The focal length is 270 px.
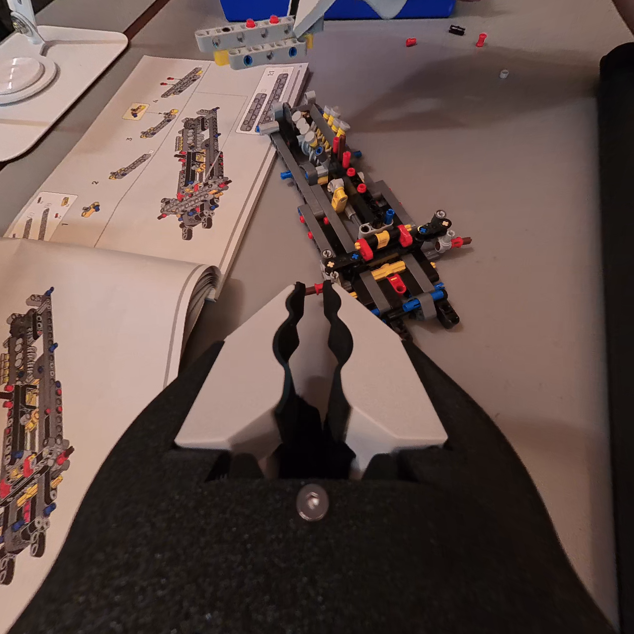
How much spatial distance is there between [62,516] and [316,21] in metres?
0.333

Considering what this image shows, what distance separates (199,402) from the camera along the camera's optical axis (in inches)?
2.88

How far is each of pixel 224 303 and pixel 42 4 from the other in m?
3.356

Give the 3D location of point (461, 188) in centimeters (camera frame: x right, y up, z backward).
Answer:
(11.5, 10.2, -21.0)

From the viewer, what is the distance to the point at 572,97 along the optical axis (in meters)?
0.241

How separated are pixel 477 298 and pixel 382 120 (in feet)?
0.617

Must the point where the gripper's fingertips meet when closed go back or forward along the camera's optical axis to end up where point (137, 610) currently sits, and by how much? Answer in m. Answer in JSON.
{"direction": "back", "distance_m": 0.115}

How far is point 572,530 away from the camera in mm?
129

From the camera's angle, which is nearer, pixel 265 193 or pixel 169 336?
pixel 169 336

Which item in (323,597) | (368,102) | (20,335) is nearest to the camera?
(323,597)

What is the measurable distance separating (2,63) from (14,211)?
0.225 metres

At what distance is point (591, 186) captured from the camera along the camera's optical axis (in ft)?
0.669

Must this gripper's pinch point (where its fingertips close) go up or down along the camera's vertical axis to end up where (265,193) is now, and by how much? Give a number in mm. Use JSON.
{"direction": "up", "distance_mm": 88}

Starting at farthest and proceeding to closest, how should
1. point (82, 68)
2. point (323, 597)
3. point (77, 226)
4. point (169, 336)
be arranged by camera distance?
point (82, 68)
point (77, 226)
point (169, 336)
point (323, 597)

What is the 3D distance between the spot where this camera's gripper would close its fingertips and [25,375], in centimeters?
18.8

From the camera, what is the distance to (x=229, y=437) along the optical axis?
64mm

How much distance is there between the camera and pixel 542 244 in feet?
0.615

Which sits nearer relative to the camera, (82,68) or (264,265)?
(264,265)

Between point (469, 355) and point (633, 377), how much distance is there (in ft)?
0.250

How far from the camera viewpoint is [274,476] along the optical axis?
0.144 meters

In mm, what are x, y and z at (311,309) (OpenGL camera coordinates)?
(-3, 5, -180)

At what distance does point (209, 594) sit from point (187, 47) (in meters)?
0.467

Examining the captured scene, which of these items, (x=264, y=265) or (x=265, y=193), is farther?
(x=265, y=193)

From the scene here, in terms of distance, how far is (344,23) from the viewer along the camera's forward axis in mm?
309

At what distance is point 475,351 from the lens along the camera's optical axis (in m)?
0.163

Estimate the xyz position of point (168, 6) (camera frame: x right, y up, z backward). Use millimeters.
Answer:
(-195, 409, -351)

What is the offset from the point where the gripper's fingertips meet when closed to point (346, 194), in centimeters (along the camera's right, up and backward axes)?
(2.1, 7.1, -3.2)
